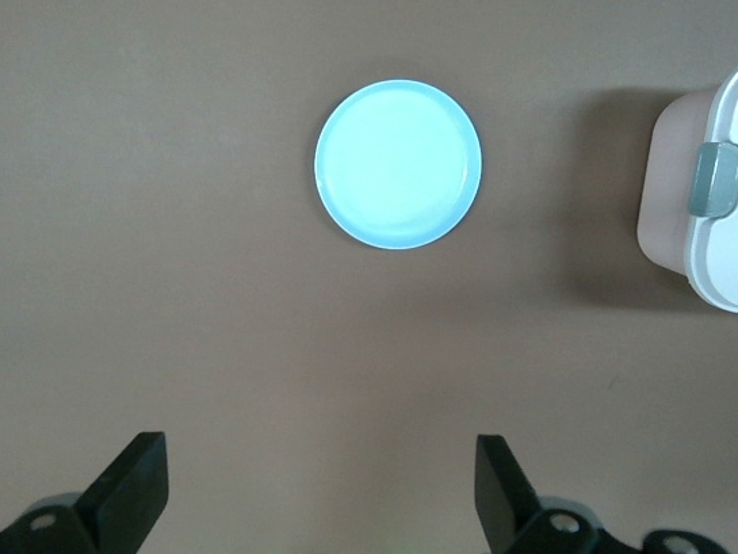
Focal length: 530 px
Pixel x=136, y=167 and pixel x=351, y=61: distance (mm)? A rough figure will do. Leave out the unit.
269
Pixel x=85, y=156 — depth (mm)? A rough figure will do. Leave out the unit.
576
Where along the depth axis is pixel x=474, y=18, counting from the camera (mm)? A rough figure will do. Leave out the unit.
570
Can you tell how far pixel x=136, y=167 is from the camera (mm)? A rough figure will do. Leave out the unit.
582
